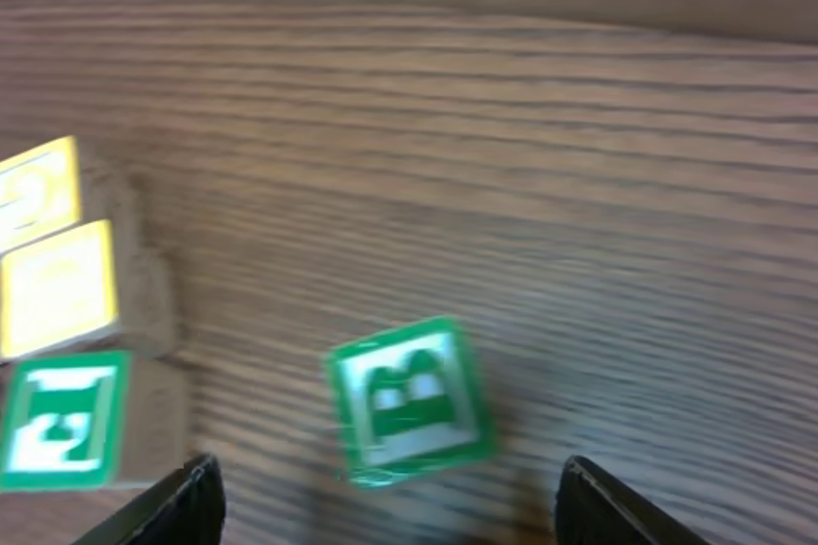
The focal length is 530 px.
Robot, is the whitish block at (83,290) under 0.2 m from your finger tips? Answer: Yes.
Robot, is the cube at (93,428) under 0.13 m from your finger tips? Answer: Yes.
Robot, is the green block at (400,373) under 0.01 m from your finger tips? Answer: No.
